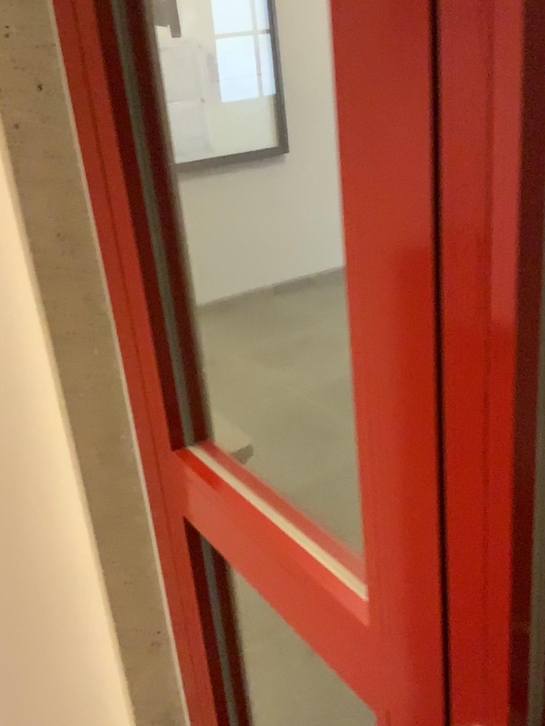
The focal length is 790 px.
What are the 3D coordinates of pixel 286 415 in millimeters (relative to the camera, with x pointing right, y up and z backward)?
(24, -96, -1434)

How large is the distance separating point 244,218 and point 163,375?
412mm

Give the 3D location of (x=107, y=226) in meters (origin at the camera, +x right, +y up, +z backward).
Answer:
(-0.19, 0.16, -0.92)

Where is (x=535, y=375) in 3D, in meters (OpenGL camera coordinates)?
(0.15, -0.01, -0.45)

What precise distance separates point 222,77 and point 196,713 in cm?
98

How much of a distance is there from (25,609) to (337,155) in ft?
3.39

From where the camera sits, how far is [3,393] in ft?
3.80

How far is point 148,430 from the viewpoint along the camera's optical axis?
104 centimetres

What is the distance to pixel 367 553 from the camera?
0.61 metres

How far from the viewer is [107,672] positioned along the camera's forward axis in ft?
4.55

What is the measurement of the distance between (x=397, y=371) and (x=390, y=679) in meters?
0.30

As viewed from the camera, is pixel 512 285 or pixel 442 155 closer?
pixel 442 155

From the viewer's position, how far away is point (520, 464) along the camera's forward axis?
0.48 m

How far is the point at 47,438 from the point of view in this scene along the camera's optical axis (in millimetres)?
1213

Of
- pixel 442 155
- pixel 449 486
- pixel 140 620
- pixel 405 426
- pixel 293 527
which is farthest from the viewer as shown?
pixel 140 620

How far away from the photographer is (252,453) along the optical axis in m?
1.43

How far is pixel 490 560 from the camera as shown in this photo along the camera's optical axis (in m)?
0.49

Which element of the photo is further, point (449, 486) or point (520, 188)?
point (449, 486)

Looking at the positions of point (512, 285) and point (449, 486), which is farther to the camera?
point (449, 486)

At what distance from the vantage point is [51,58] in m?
0.93

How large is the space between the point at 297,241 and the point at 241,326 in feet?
0.56

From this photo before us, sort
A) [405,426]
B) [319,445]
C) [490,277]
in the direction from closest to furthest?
[490,277] → [405,426] → [319,445]

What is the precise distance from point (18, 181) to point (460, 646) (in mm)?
757
